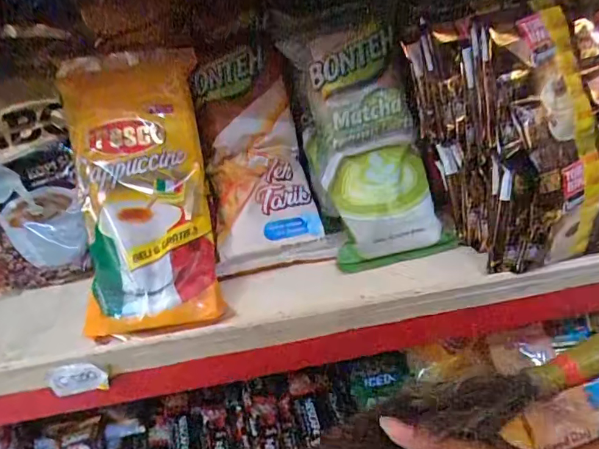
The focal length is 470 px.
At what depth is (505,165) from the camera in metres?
0.39

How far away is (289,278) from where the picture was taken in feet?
1.52

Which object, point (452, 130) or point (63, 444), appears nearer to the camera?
point (452, 130)

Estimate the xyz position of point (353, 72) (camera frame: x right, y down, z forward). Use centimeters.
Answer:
(5.2, -14.8, 45.9)

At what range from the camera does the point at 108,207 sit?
427mm

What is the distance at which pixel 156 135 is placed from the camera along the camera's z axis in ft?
1.45

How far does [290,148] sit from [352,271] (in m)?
0.15

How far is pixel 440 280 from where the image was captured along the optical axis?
1.416 ft

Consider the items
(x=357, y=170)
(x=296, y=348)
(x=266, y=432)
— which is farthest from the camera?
(x=266, y=432)

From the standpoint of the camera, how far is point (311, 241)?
47.4cm

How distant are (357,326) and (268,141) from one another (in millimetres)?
212

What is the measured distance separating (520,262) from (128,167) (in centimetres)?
36.5

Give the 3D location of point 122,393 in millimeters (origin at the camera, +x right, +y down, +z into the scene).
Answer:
(-156, 149, 418)

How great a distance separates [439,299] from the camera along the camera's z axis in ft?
1.39

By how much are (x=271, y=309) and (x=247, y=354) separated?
4.5 cm

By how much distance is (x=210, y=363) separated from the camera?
1.383 feet

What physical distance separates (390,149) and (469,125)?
0.09m

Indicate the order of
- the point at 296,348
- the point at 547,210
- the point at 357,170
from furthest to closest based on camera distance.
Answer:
the point at 357,170, the point at 296,348, the point at 547,210

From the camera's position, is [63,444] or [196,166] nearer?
[196,166]

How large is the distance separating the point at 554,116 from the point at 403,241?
0.17m

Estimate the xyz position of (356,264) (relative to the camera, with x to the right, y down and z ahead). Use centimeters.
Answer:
(5.6, 3.9, 46.5)

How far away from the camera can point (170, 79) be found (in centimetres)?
44.6

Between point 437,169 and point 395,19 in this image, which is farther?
point 437,169
